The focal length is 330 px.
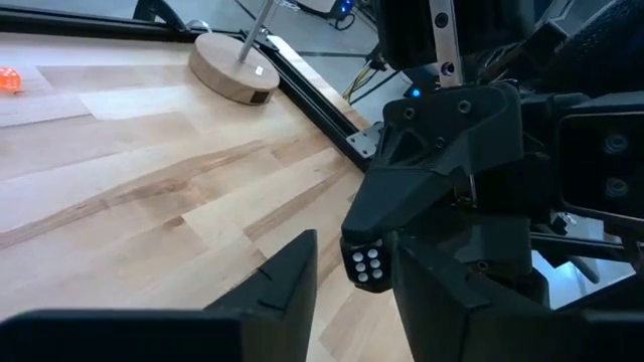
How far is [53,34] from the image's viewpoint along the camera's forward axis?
1.231ft

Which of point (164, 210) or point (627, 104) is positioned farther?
point (164, 210)

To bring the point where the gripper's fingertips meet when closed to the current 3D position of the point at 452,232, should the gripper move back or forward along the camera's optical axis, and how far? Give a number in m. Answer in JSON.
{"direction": "forward", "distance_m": 0.020}

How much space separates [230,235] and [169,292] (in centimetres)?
8.3

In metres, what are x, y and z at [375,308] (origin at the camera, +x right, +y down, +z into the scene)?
(0.059, 0.143, 0.374)

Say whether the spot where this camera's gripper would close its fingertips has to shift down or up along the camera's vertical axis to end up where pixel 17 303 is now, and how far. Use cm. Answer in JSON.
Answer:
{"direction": "down", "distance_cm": 5.7}

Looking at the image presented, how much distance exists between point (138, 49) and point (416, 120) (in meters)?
0.45

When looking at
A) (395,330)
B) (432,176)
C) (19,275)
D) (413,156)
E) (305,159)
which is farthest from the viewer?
(305,159)

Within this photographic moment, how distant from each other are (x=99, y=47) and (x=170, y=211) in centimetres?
25.5

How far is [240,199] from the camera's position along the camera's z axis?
0.37 meters

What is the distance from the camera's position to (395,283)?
0.10 meters

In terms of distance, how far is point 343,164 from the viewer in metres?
0.55

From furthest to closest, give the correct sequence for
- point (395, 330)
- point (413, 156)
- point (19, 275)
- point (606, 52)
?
point (395, 330)
point (19, 275)
point (606, 52)
point (413, 156)

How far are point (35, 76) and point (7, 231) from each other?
0.602 ft

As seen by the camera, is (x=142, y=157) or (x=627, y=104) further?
(x=142, y=157)

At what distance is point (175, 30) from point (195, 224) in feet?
1.13

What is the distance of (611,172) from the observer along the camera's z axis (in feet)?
0.42

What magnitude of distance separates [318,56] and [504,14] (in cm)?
351.0

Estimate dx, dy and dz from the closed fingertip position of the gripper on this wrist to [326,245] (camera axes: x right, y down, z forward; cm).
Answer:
(-0.8, 5.6, 28.8)

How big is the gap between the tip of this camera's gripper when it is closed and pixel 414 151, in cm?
5.4

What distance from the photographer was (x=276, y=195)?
0.41m

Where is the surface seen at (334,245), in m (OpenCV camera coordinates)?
(0.012, 0.077, 0.405)

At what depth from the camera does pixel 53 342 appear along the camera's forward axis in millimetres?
35

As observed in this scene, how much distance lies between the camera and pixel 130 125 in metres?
0.35

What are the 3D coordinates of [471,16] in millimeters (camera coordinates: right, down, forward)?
(62, -71, 136)

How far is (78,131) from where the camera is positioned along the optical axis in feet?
1.02
